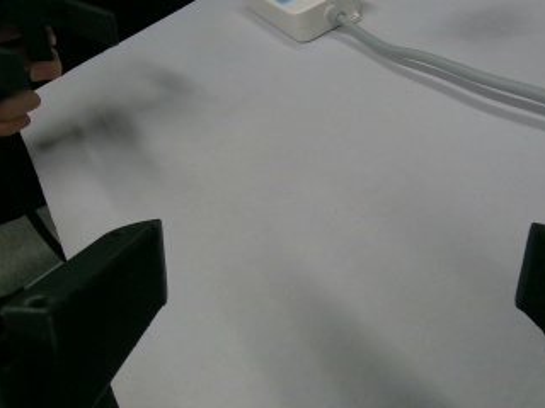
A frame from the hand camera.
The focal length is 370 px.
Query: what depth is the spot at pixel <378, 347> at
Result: 6.0 inches
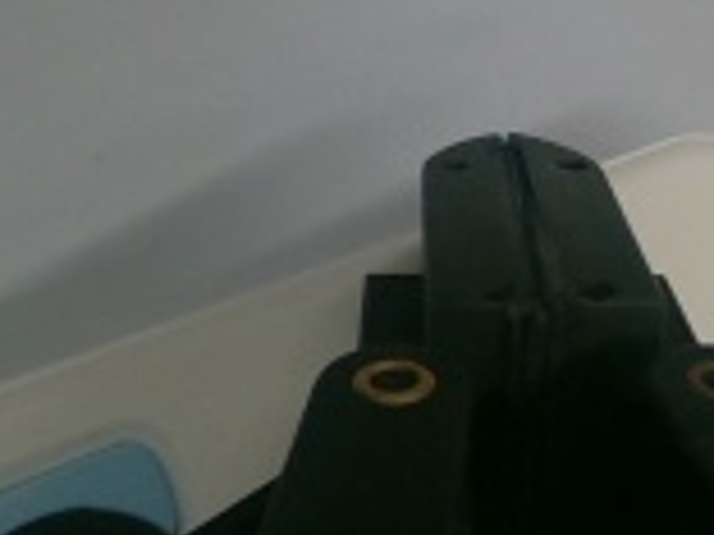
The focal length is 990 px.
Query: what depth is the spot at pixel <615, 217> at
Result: 3.6 inches
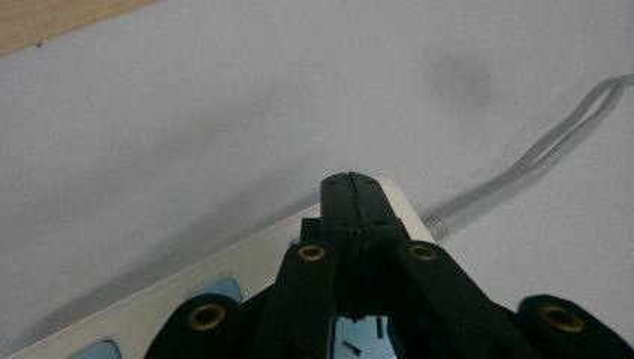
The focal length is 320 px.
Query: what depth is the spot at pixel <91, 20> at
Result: 7.5 inches
